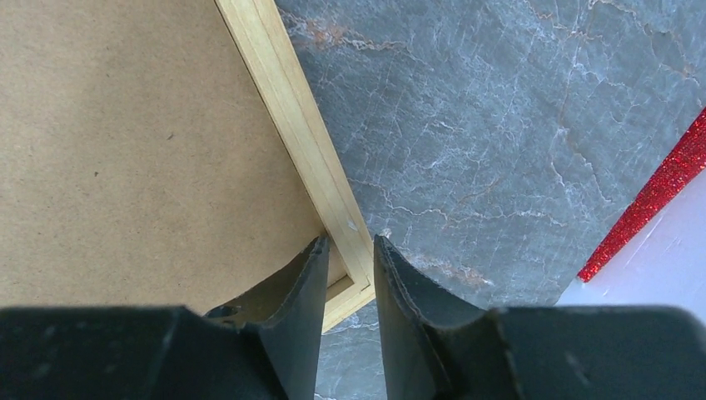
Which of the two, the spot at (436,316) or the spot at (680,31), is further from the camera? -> the spot at (680,31)
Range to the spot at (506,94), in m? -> approx. 0.181 metres
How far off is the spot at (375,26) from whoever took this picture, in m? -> approx. 0.139 metres
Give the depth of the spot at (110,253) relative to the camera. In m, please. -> approx. 0.117 metres
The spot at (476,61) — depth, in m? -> approx. 0.165 metres
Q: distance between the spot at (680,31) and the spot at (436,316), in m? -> approx. 0.281 metres
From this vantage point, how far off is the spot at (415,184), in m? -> approx. 0.175 metres
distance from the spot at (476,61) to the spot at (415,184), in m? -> approx. 0.063 metres
